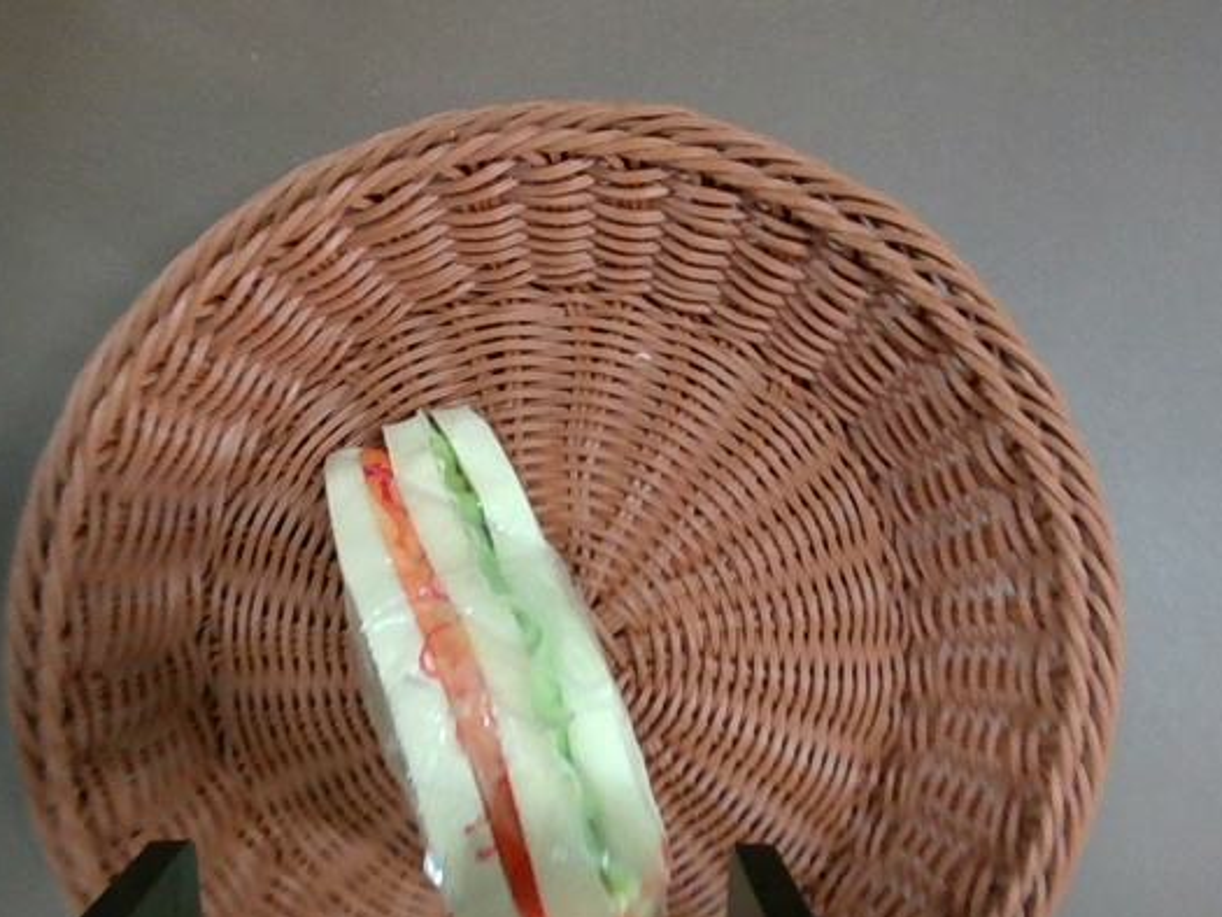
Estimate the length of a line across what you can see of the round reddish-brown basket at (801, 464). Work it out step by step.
Physical size ≈ 29.0 cm
Edge pixels: (10, 608), (1118, 608)
Apparent size = 1118 − 10 = 1108 px
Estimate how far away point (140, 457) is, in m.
0.241
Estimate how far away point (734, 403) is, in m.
0.272
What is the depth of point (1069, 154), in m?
0.283
